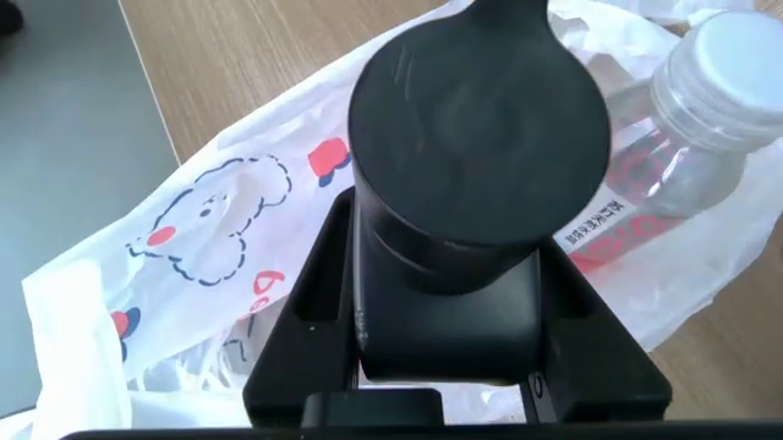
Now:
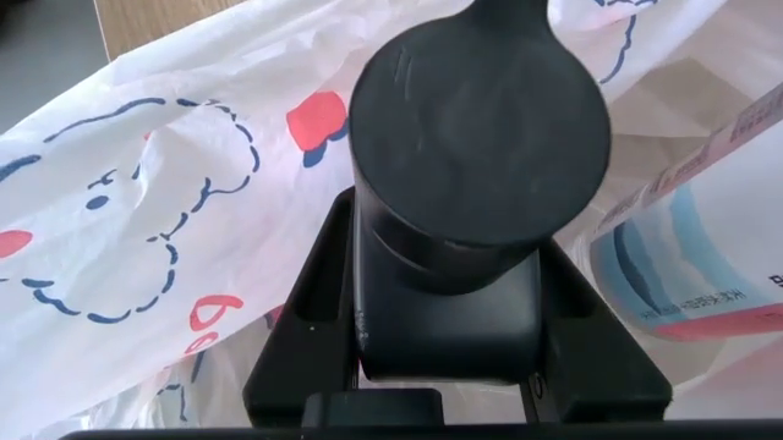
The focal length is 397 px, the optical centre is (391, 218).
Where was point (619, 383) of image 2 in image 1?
on the gripper
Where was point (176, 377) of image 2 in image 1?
[236, 333]
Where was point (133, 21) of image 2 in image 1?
[170, 78]
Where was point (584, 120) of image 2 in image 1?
on the gripper
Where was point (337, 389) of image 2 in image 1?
on the gripper
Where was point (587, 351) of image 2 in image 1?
on the gripper
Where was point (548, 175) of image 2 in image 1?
on the gripper
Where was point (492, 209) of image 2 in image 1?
on the gripper
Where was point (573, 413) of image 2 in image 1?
on the gripper
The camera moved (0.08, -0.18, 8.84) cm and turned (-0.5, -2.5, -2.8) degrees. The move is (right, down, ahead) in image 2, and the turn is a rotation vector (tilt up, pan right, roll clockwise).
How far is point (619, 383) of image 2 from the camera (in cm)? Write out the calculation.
In image 1: it moves with the camera, so can't triangulate
Depth ~ 7.0 cm
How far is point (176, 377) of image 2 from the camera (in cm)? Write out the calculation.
In image 1: (236, 333)
Lens distortion: small
With the camera's turn undone = (236, 333) rotated by (0.5, 2.5, 2.8) degrees = (251, 320)
Disparity in x = 251 - 176 = 75 px
Pixels from centre = 251 - 391 = -140 px
Depth = (focal length * move right - pixels from centre * move ahead) / disparity = (397 * 0.08 - (-140) * 8.84) / 75 = (31.76 - (-1237.6)) / 75 = 1269.36 / 75 = 16.9 cm
